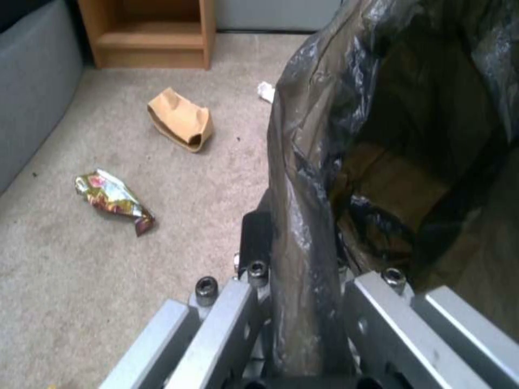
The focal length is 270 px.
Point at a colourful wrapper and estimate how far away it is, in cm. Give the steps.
Pixel: (101, 189)
Edge pixels: (107, 211), (125, 185)
Apparent size = √((125 - 107)² + (211 - 185)²) = 32 px
Real size ≈ 6.2 cm
Distance = focal length · real size / apparent size = 270 · 6.2 / 32 = 52.3 cm
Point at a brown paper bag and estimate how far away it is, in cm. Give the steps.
Pixel: (181, 120)
Edge pixels: (150, 101), (209, 136)
Apparent size = √((209 - 150)² + (136 - 101)²) = 69 px
Real size ≈ 18.0 cm
Distance = focal length · real size / apparent size = 270 · 18.0 / 69 = 70.4 cm
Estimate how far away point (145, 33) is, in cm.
96.5
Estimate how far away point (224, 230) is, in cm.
52.4
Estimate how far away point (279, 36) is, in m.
1.16
